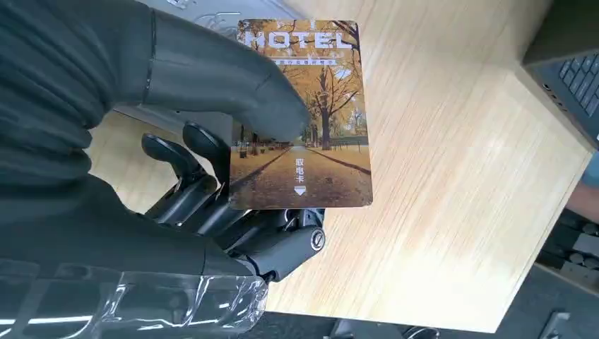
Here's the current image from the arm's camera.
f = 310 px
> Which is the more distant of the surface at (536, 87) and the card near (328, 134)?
The surface at (536, 87).
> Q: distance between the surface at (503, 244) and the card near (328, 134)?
14.1in.
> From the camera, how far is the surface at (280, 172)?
4.6in.
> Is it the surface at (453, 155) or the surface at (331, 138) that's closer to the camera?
The surface at (331, 138).
